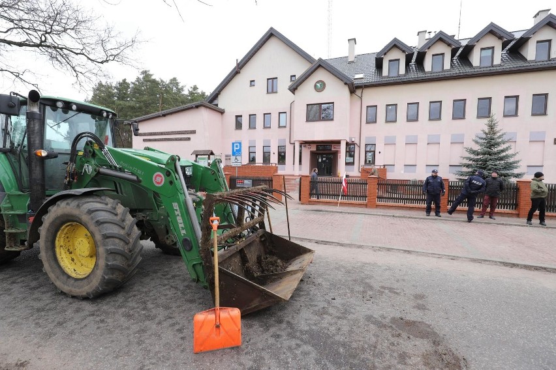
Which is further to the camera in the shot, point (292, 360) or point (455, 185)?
point (455, 185)

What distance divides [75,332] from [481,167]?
20031mm

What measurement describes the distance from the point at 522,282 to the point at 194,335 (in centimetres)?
506

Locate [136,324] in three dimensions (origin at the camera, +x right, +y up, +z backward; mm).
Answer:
(-1483, -1469, -3023)

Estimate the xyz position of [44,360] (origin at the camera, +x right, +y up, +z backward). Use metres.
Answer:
(-2.01, -1.51, -2.47)

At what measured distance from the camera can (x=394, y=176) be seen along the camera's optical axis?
2141 centimetres

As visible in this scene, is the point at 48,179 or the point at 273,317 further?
the point at 48,179

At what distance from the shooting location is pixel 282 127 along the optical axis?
24703 mm

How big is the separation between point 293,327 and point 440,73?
22427 millimetres

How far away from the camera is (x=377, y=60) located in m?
22.5

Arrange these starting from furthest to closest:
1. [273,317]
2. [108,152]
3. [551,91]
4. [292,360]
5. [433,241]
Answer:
[551,91], [433,241], [108,152], [273,317], [292,360]

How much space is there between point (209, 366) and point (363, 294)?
229 cm

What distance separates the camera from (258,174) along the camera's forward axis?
23.0m

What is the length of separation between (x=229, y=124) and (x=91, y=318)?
81.5 feet

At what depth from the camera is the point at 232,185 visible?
1784cm

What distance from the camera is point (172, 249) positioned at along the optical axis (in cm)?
529

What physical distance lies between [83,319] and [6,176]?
270 centimetres

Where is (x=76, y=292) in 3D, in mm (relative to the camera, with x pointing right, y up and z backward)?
(-2433, -1301, -3471)

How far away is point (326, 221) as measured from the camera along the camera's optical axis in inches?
387

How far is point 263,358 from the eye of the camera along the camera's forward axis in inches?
100

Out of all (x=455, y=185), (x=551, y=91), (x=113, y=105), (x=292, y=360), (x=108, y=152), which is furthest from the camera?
(x=113, y=105)

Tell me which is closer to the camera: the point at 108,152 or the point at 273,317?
the point at 273,317

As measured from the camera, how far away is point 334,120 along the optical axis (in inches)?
840
